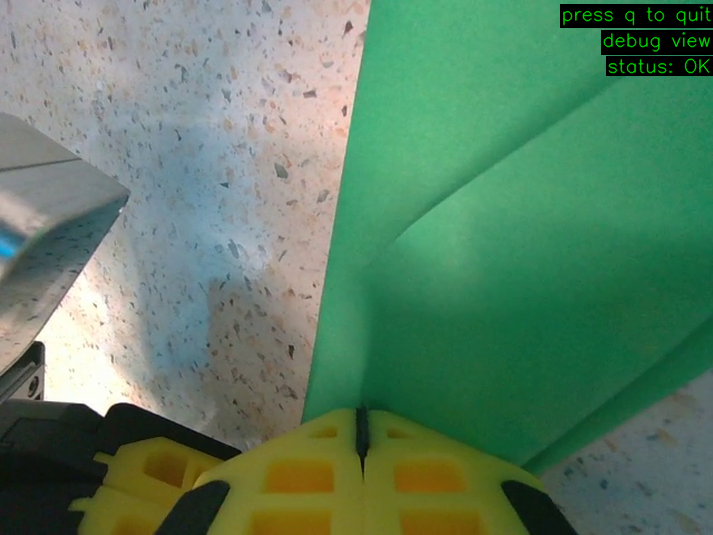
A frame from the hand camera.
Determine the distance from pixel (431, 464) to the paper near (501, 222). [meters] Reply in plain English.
I get 0.040 m.
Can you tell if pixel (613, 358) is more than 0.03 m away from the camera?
yes
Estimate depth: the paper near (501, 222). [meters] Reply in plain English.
Somewhere near 0.068 m.
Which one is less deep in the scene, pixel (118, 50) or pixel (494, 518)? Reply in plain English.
Closer: pixel (494, 518)
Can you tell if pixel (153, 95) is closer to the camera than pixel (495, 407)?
no
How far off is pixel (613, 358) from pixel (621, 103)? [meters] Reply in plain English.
Somewhere around 0.035 m.
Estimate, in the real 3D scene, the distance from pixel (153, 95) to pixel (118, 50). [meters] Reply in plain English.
The distance is about 0.020 m.
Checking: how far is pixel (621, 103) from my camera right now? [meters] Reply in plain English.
Around 0.057 m.
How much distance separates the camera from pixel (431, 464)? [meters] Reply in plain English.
Its depth is about 0.070 m.
